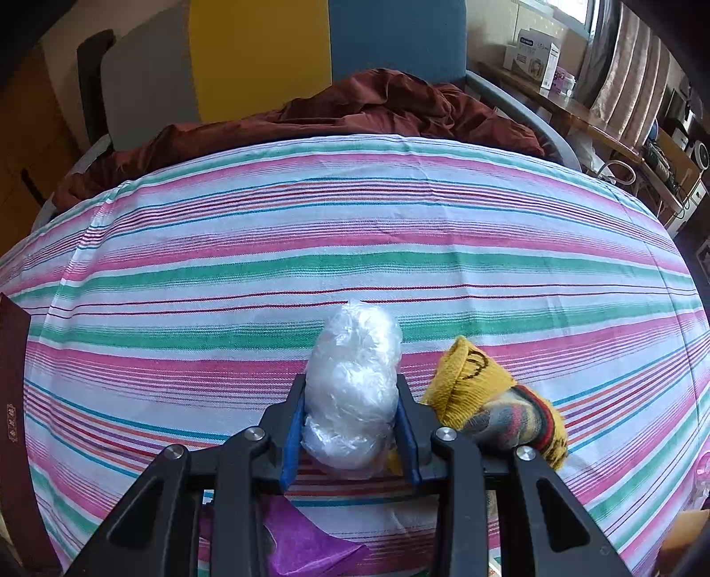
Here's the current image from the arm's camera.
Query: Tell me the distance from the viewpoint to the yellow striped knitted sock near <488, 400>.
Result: Seen from the camera, the yellow striped knitted sock near <488, 400> lies at a depth of 84 mm.
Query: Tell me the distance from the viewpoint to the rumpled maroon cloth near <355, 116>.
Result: Seen from the camera, the rumpled maroon cloth near <355, 116> lies at a depth of 271 mm.
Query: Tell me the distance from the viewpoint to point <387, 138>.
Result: Seen from the camera, point <387, 138> lies at a depth of 232 mm.
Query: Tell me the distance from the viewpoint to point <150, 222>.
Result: Seen from the camera, point <150, 222> lies at a depth of 180 mm.
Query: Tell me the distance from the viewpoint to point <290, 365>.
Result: Seen from the camera, point <290, 365> lies at a depth of 128 mm.
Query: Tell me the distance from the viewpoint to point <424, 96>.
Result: Seen from the camera, point <424, 96> lies at a depth of 326 mm.
